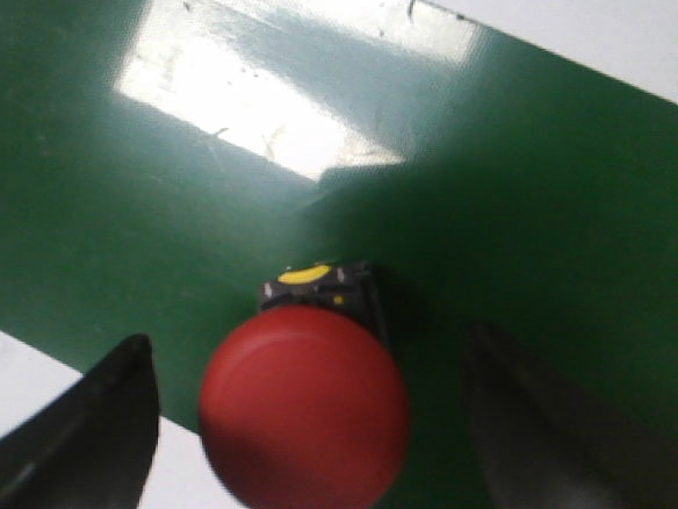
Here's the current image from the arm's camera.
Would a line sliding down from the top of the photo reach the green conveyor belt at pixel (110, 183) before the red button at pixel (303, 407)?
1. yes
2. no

1

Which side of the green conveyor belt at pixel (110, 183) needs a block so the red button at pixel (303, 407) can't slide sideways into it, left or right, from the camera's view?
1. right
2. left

1

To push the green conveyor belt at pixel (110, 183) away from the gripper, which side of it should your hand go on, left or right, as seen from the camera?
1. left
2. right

2

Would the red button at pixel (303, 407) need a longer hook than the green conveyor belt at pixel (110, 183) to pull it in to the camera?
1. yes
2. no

2

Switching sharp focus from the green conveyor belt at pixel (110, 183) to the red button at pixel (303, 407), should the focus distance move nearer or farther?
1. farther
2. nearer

2

